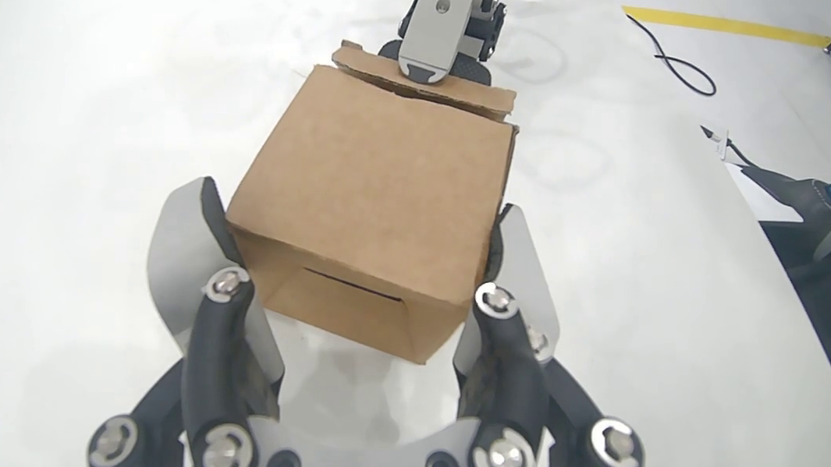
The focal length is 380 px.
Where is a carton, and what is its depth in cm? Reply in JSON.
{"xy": [374, 169], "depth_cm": 12.2}
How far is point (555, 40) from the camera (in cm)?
31.5
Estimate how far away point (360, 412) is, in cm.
15.7
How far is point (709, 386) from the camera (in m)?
0.176
